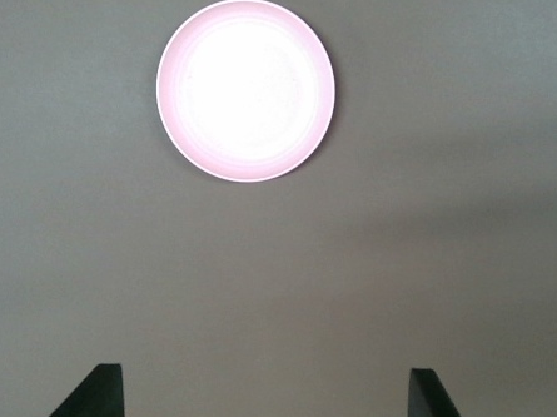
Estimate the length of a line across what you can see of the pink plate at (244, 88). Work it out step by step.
Actual span ≈ 20.0 cm
Opposite edges: (157, 90), (336, 90)
Apparent span = 336 − 157 = 179 px
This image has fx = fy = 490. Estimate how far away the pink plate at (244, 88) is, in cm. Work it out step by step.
Distance from the camera = focal length × actual span ÷ apparent span = 490 × 20.0 ÷ 179 = 54.7 cm
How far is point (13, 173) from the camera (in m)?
0.582
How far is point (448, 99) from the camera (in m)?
0.559
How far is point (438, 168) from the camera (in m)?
0.576
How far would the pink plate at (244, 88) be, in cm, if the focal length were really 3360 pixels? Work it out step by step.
Distance from the camera = focal length × actual span ÷ apparent span = 3360 × 20.0 ÷ 179 = 375.4 cm
